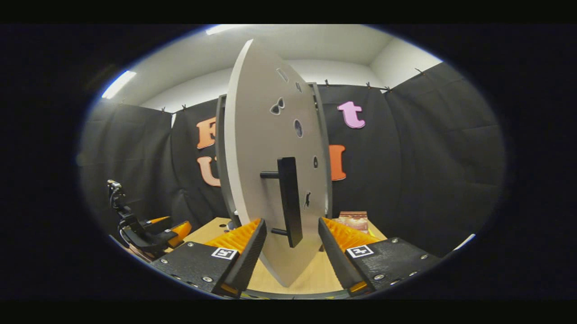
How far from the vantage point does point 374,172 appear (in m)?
0.687

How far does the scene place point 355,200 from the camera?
0.697 metres

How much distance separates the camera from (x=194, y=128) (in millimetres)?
759

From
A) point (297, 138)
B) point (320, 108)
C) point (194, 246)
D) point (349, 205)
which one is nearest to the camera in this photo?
point (194, 246)

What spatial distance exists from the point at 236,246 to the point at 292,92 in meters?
0.265

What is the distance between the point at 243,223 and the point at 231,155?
73 millimetres

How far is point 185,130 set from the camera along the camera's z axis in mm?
754

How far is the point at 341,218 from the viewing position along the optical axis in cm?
56.1

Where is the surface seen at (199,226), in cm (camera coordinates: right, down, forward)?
(-61.2, 46.6, 75.2)

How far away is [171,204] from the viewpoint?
0.718 meters

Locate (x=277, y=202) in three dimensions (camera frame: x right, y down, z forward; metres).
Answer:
(-0.014, 0.049, 0.162)

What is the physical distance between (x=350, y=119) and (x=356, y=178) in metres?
0.373

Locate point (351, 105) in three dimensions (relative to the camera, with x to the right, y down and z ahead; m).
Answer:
(0.372, -0.410, 0.732)

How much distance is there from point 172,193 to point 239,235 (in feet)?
3.222

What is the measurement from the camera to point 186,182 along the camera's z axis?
74.4 cm

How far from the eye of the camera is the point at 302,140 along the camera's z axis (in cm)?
24.4

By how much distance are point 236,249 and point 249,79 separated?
7.20 inches

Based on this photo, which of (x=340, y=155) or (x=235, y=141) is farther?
(x=340, y=155)

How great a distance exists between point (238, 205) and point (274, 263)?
0.102 meters

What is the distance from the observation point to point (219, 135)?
1.070 feet

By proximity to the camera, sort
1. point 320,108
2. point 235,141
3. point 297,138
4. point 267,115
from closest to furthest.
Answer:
point 235,141 < point 267,115 < point 297,138 < point 320,108

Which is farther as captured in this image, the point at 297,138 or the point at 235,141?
the point at 297,138
